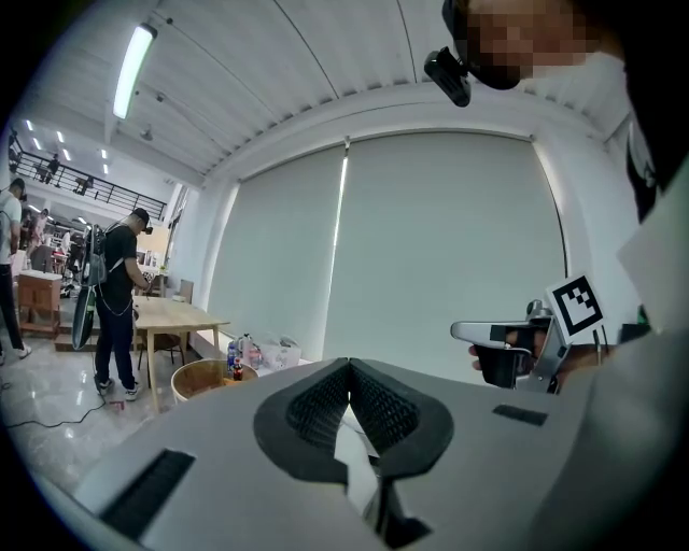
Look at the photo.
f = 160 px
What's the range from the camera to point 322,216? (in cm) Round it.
127 centimetres.
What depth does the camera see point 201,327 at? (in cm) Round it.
102 centimetres.
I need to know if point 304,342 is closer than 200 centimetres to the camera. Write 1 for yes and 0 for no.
1
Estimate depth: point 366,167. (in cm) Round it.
118 centimetres.
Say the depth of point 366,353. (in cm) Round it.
103 centimetres.
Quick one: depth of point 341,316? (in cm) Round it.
112 centimetres.
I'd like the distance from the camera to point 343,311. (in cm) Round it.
112 centimetres.
